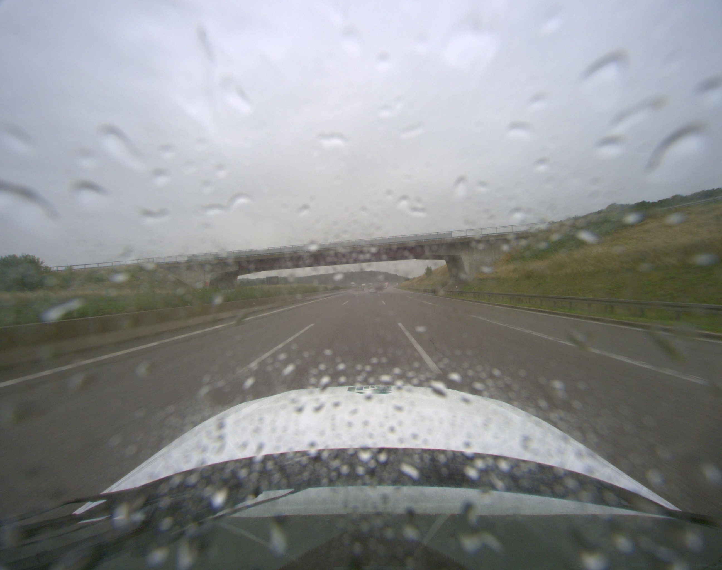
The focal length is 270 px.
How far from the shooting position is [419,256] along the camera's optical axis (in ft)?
168

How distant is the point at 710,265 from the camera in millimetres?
12458

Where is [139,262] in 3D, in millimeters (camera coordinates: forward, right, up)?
(48030, -40189, 3621)

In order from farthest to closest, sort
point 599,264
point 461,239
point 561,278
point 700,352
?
point 461,239
point 561,278
point 599,264
point 700,352

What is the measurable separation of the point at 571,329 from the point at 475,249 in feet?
121

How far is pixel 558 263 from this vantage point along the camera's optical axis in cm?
2445

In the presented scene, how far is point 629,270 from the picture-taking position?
16432 mm

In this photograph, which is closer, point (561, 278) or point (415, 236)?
point (561, 278)

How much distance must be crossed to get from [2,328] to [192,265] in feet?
167

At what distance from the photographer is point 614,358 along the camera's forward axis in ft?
17.6

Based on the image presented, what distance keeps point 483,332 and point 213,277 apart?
54062mm

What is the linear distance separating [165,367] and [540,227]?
46938 mm

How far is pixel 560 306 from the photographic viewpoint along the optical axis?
15841 mm

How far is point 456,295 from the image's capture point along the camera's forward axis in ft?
112

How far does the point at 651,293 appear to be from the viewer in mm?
13518

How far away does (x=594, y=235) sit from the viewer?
30672mm

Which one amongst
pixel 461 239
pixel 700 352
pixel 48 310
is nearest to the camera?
pixel 700 352

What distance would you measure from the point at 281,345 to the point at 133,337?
4.94 m

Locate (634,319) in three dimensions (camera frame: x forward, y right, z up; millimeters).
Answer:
(10654, 10579, -1416)

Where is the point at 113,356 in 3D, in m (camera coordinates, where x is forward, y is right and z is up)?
(6.13, -5.73, -1.65)

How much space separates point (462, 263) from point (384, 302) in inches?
976

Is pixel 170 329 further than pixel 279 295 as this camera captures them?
No

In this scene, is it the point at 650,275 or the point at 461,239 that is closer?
the point at 650,275
